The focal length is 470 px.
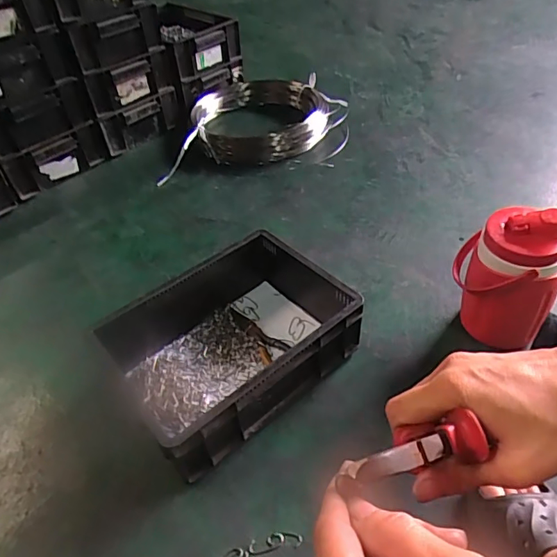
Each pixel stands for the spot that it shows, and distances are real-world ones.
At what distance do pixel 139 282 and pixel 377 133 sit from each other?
776 mm

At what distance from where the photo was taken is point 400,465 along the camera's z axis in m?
0.214

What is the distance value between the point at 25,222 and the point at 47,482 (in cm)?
67.8

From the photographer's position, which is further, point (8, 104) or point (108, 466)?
point (8, 104)

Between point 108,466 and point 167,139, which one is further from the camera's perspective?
point 167,139

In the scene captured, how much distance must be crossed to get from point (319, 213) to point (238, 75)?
2.160 ft

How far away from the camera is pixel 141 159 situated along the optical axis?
1307 mm

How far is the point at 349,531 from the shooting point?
191mm

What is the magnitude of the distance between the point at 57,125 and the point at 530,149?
1.149 meters

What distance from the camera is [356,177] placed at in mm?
1140

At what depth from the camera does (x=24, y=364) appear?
2.634 ft

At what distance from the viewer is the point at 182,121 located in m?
1.377

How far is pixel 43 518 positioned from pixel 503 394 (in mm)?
611

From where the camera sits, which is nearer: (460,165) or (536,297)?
(536,297)

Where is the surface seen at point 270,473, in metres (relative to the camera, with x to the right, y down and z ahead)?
(-0.011, 0.255, 0.632)

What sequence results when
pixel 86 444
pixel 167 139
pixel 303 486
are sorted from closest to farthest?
pixel 303 486
pixel 86 444
pixel 167 139

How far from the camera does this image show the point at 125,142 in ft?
4.224

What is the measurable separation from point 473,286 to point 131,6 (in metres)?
1.025

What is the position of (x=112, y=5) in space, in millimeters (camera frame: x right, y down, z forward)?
(-387, -638, 1104)

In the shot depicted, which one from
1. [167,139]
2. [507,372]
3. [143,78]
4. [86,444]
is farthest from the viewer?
[167,139]

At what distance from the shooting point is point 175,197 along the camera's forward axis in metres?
1.142

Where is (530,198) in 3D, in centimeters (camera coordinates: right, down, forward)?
(55.9, -17.8, 103.2)

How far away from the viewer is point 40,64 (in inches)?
41.06
